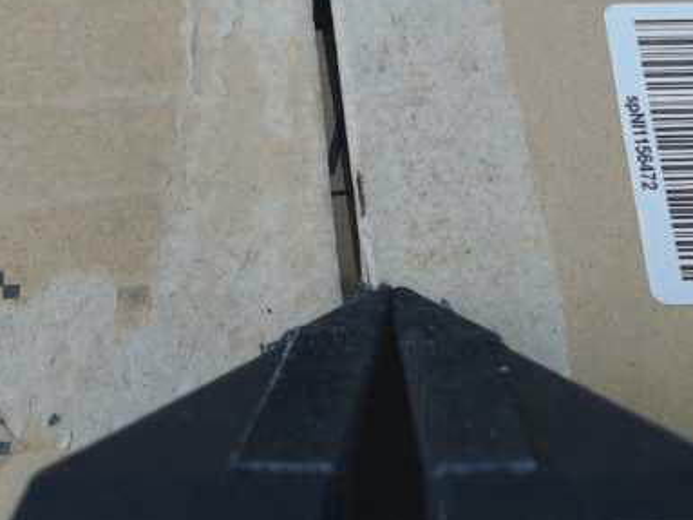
Estimate the distance that separates the surface at column 446, row 211 and the surface at column 147, row 189. I need it in meters. Answer in a sentence.
Answer:
I'd say 0.047 meters.
Estimate the distance that separates the surface at column 380, row 136 and the surface at column 599, row 205. I need it in meters. Answer in a sentence.
Answer:
I'd say 0.036 meters.
Estimate the distance that separates the surface at column 572, row 91 and the surface at column 650, row 19. I need it in meters. Answer in a sentence.
Answer:
I'd say 0.022 meters.
